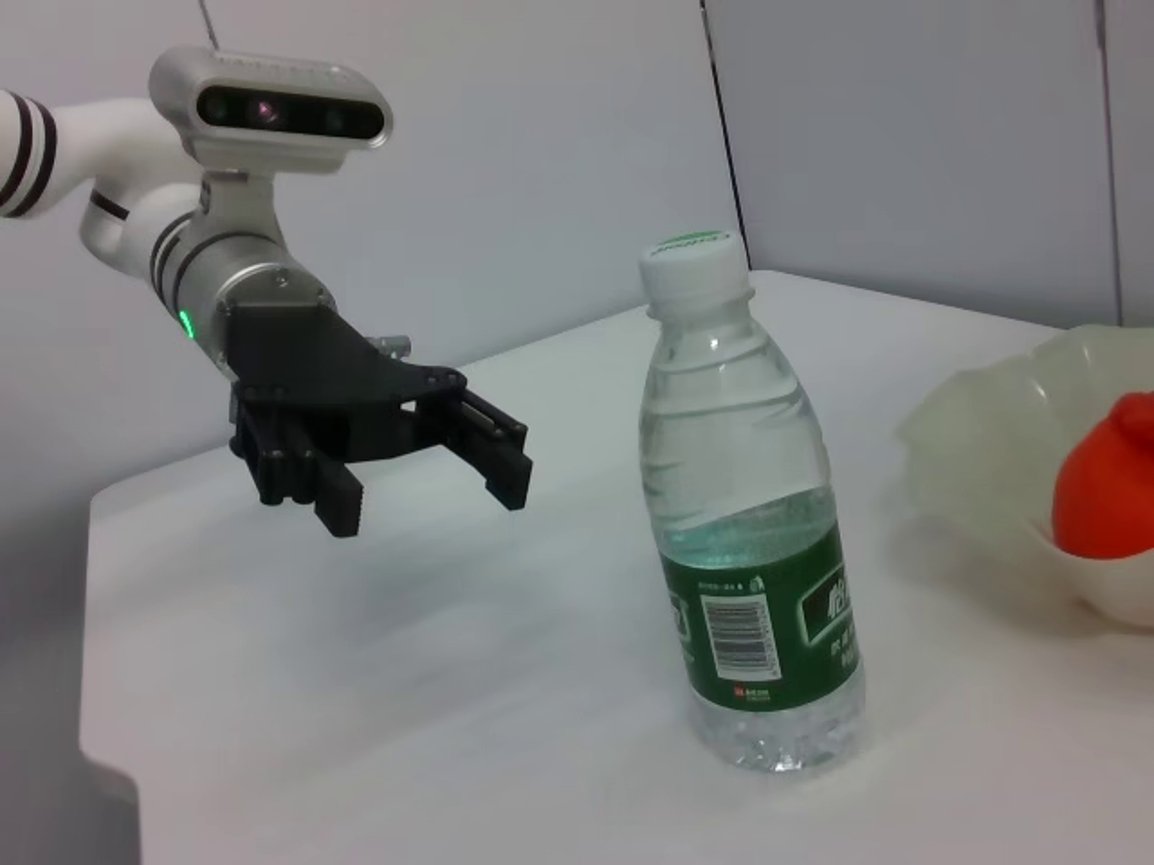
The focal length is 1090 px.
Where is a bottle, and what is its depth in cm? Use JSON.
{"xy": [734, 464], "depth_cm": 32.9}
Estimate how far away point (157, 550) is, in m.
0.69
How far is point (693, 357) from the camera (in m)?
0.33
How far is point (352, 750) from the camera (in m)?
0.44
